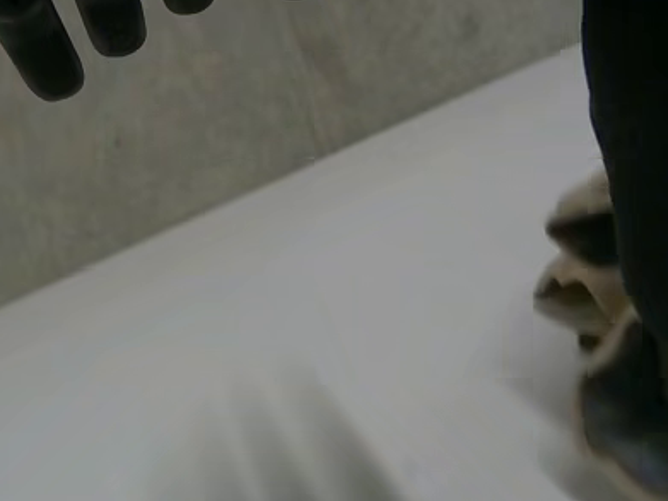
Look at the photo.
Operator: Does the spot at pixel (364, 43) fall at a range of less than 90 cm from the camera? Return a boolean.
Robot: true
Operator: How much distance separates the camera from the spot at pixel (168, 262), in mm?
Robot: 644 mm
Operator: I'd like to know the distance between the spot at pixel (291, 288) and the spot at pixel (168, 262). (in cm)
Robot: 17.7 cm
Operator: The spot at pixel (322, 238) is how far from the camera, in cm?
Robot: 58.1 cm
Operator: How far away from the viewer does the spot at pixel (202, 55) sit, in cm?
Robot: 69.1 cm
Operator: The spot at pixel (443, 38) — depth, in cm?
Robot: 77.2 cm
